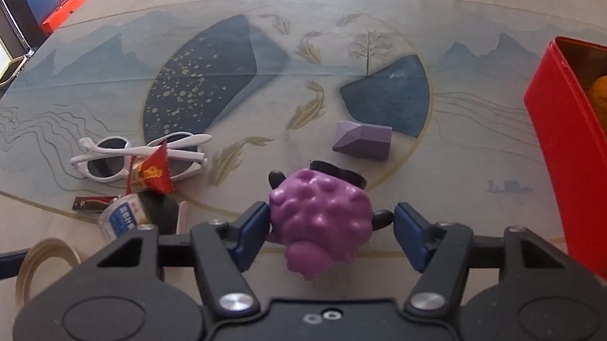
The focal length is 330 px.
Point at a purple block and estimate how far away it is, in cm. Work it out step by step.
Location: (361, 139)
Endpoints: (359, 157), (364, 123)
Size in the image = sqrt((364 - 359)**2 + (157 - 123)**2) = 34 px
Physical size ~ 2.2 cm
Distance = focal length * physical size / size in the image = 330 * 2.2 / 34 = 21.4 cm
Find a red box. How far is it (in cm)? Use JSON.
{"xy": [553, 140], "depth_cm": 19.7}
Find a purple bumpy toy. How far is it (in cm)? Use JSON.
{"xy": [322, 214], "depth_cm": 12.2}
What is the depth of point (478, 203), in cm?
19.0
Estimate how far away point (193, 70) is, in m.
0.274
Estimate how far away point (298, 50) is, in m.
0.284
